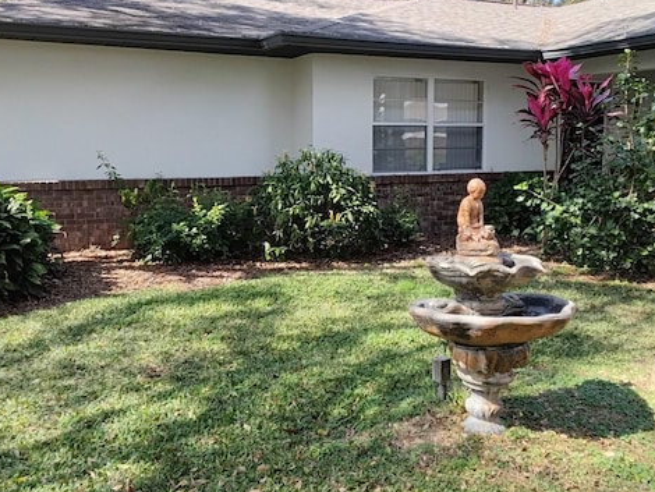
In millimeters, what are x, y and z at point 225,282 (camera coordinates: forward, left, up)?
(6840, 1162, -406)

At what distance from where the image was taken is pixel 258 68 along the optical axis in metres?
9.17

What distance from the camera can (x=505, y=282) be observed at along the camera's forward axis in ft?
10.2

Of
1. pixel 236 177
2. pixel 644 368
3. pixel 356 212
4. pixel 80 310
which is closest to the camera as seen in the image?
pixel 644 368

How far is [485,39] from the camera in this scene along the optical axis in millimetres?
9522

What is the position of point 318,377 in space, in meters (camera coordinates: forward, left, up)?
(4.20, 0.06, -0.90)

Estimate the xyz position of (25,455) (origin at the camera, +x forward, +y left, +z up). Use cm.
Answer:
(321, 159, -110)

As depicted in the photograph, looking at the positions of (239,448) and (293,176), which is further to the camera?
(293,176)

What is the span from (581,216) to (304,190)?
3.38 meters

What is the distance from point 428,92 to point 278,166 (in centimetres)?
292

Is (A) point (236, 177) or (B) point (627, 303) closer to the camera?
(B) point (627, 303)

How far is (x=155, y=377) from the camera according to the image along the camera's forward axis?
4188 mm

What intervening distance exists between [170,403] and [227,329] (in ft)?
4.66

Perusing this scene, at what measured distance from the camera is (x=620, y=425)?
3.50 m

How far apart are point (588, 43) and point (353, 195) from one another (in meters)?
4.21

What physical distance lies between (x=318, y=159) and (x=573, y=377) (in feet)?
15.5

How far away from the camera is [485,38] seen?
9621 mm

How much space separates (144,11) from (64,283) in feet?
14.4

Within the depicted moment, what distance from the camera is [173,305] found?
5.83 meters

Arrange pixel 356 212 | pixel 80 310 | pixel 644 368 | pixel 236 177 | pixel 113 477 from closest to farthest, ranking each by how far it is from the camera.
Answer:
pixel 113 477 → pixel 644 368 → pixel 80 310 → pixel 356 212 → pixel 236 177

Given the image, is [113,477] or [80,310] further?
[80,310]

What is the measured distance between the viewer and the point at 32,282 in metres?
5.94

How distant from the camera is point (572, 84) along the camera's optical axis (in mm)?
7494
